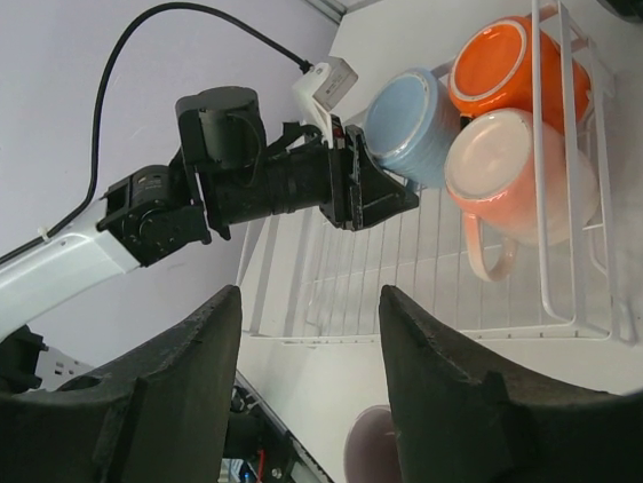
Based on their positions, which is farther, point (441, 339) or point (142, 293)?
point (142, 293)

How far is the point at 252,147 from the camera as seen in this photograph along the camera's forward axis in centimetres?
37.7

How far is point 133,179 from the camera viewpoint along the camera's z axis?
0.41m

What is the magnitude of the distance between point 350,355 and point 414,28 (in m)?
0.50

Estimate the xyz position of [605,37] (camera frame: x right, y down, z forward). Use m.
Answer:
(0.275, -0.197, 0.428)

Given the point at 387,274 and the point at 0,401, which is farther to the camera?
the point at 387,274

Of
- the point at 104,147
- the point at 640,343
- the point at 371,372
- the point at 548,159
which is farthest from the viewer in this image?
the point at 104,147

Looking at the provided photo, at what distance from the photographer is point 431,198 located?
0.54m

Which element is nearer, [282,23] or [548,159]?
[548,159]

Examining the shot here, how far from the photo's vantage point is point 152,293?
856 mm

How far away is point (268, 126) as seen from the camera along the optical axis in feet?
3.00

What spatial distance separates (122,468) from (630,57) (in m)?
0.50

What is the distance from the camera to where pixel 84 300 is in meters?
0.79

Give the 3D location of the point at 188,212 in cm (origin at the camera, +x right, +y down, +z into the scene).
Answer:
(-11.4, -2.5, 38.1)

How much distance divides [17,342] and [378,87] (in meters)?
0.59

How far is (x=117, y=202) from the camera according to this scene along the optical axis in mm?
393

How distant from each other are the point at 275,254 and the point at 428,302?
0.37 metres

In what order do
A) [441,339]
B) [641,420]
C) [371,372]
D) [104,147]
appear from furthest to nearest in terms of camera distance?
[104,147], [371,372], [441,339], [641,420]

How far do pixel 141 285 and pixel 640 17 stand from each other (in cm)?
81.7

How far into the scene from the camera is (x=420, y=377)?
0.305ft

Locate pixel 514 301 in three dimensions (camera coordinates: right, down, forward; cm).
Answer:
(18.0, 5.6, 41.9)

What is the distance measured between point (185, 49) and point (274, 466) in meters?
0.71

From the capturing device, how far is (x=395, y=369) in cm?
11.9
